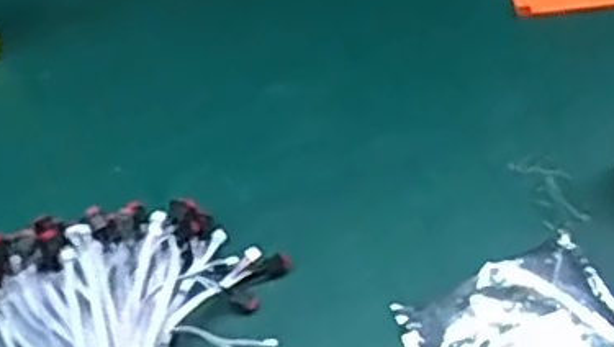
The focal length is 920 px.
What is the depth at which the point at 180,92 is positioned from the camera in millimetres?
961

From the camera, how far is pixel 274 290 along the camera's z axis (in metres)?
0.769

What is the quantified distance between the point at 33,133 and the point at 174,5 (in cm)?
18.7

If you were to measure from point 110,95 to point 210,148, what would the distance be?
0.115 m

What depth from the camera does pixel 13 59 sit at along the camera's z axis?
0.982 metres

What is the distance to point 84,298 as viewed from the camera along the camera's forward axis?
75.7 cm

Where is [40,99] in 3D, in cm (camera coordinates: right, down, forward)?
(-25.9, -7.4, 97.4)

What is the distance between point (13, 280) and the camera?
768mm

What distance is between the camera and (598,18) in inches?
35.53

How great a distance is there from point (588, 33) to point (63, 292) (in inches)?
21.28

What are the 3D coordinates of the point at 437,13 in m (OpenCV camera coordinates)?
(0.134, -0.164, 0.937)

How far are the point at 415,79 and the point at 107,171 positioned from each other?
0.316m

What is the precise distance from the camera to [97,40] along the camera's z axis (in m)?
0.976

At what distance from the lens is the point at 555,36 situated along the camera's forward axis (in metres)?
0.905

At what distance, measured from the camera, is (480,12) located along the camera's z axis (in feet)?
3.039

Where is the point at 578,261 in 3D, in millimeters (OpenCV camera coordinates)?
(214, 69, 706)
